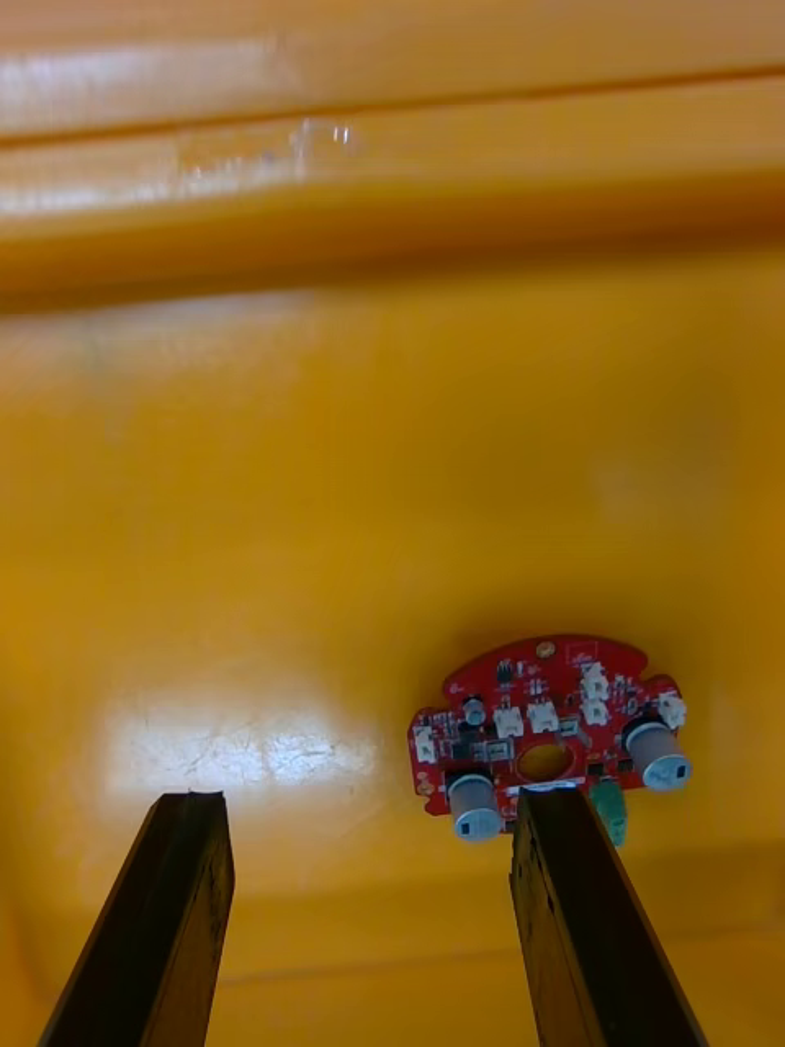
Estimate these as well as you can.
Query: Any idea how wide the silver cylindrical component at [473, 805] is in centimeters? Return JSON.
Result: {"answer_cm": 1.5}
